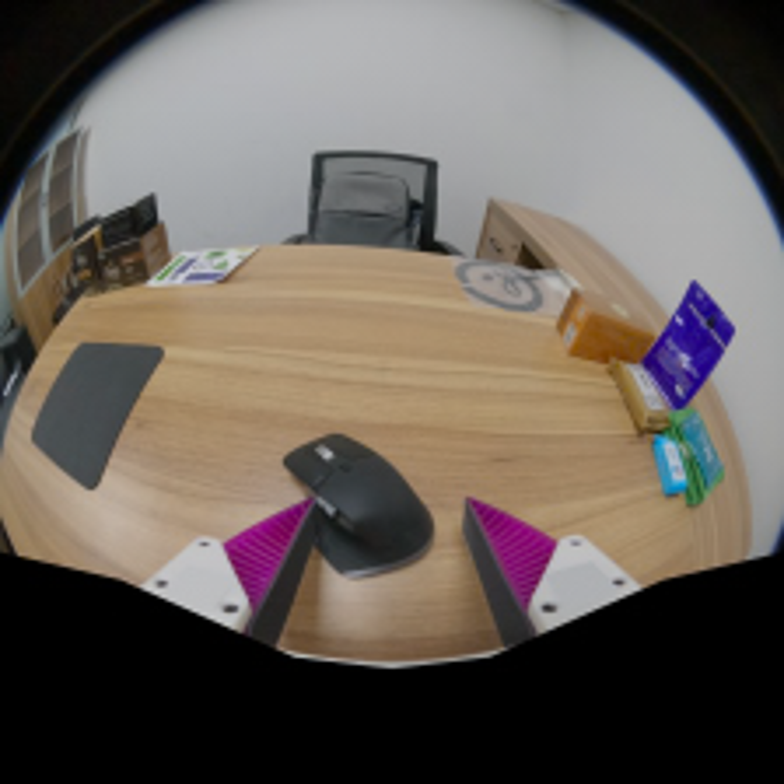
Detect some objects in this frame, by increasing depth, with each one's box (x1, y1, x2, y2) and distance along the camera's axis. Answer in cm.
1. black computer mouse: [284, 434, 434, 578]; 17.8 cm
2. brown small box: [609, 360, 668, 434]; 28.3 cm
3. brown small box: [556, 290, 654, 364]; 34.0 cm
4. black mesh office chair: [284, 150, 462, 256]; 76.8 cm

